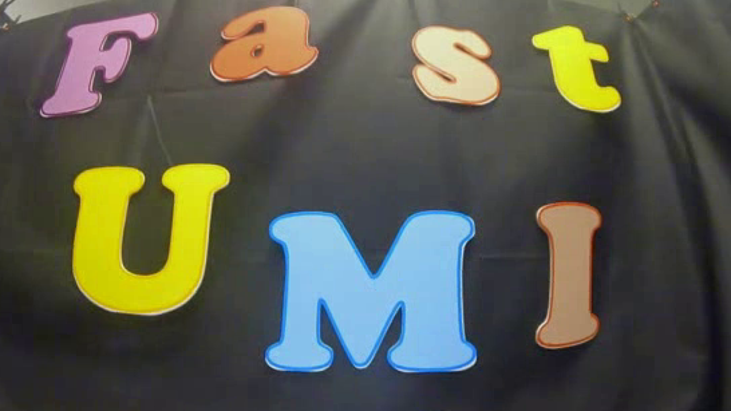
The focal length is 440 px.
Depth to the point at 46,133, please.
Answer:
About 73.4 centimeters.
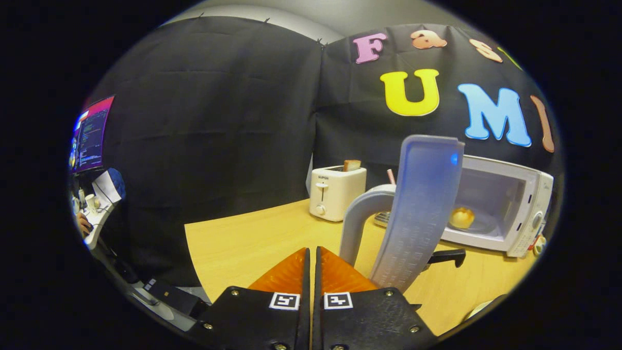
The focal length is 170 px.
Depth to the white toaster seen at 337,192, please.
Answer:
About 44.3 centimeters.
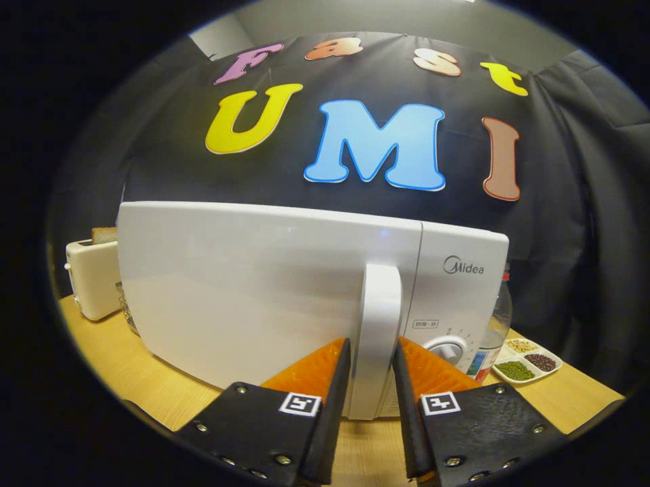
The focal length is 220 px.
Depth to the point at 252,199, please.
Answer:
About 54.2 centimeters.
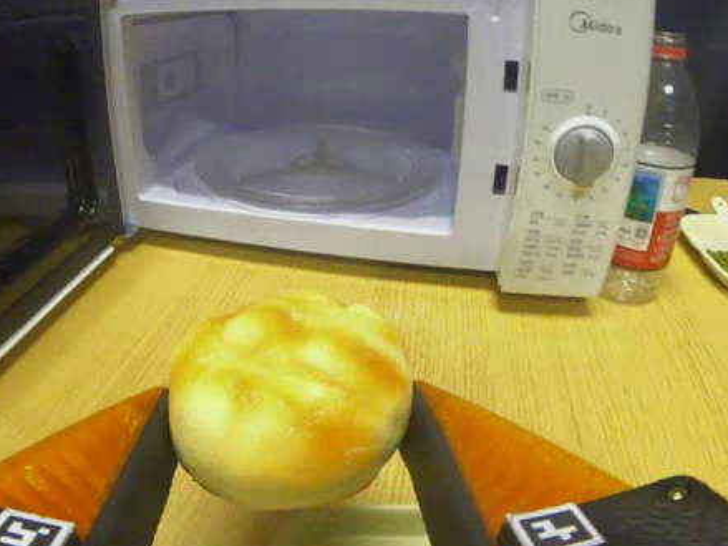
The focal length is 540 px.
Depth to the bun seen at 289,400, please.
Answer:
About 12.2 centimeters.
